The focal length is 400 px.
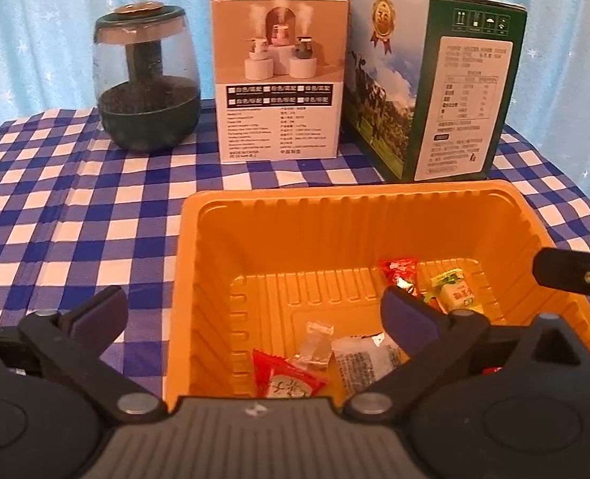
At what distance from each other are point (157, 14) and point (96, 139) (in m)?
0.191

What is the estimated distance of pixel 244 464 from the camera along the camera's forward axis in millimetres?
50

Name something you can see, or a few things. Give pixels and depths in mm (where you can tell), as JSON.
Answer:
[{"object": "orange plastic tray", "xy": [346, 193], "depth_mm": 290}, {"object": "yellow-green candy", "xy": [455, 293], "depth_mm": 298}, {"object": "green carton", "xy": [431, 80], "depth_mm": 322}, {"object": "dark green jar", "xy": [146, 80], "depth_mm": 392}, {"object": "clear wrapper", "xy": [317, 338]}, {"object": "white box", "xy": [279, 80], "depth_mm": 381}]

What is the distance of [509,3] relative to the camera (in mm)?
290

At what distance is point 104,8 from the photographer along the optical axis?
568 millimetres

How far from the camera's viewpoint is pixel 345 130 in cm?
49.4

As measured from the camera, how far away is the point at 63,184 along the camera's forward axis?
38.7 centimetres

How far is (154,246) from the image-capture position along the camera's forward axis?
334 millimetres

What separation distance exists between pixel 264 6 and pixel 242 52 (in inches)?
2.06

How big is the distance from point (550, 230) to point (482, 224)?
0.127 meters

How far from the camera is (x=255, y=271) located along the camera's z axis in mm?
313

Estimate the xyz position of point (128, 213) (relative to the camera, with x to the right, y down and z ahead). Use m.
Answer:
(-0.162, -0.024, 0.363)

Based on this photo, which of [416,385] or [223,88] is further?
[223,88]

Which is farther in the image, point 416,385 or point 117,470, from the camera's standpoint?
point 416,385

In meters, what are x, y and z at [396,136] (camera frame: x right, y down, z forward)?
(0.103, -0.100, 0.378)

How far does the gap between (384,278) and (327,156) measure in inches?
7.40

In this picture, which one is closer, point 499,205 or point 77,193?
point 499,205

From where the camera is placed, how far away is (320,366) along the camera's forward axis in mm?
252
